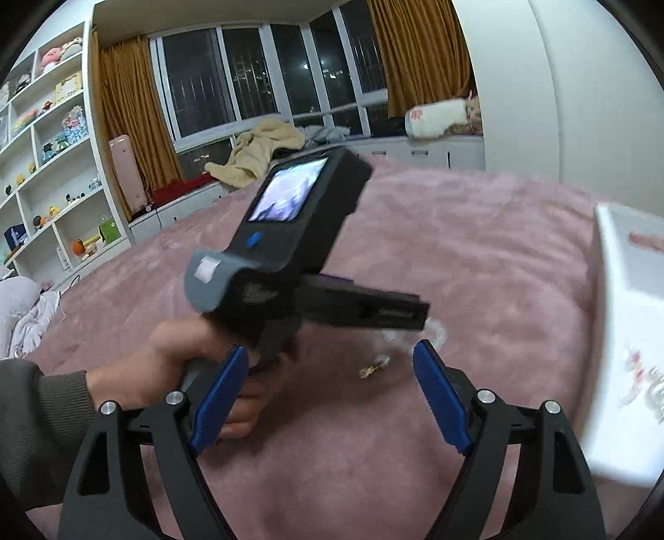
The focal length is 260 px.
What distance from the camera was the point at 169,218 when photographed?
4.541ft

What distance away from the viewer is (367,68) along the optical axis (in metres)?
1.904

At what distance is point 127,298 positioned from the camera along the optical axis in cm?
37.7

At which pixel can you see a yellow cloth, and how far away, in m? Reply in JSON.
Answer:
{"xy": [257, 153], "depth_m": 1.755}

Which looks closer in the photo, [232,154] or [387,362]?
[387,362]

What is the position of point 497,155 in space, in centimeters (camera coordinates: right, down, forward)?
(76.3, -55.3, 89.9)

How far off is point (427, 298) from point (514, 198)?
0.347 m

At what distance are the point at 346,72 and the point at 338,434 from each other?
2.992m

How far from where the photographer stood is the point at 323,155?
139 mm

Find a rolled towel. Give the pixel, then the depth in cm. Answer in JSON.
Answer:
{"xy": [439, 114], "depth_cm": 123.1}

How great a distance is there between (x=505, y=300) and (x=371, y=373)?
6.09 inches

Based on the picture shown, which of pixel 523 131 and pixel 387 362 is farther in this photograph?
pixel 523 131

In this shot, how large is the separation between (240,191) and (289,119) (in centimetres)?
180.6

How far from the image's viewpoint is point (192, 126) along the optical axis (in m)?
1.744

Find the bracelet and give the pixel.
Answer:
(434, 332)

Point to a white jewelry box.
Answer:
(623, 332)

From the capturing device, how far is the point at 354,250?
370mm

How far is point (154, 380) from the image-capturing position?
0.113 meters

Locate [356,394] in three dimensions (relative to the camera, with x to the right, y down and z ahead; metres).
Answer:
(0.020, 0.094, 0.188)

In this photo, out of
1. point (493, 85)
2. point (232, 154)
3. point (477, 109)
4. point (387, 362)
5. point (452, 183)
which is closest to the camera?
point (387, 362)

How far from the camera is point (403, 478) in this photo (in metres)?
0.119
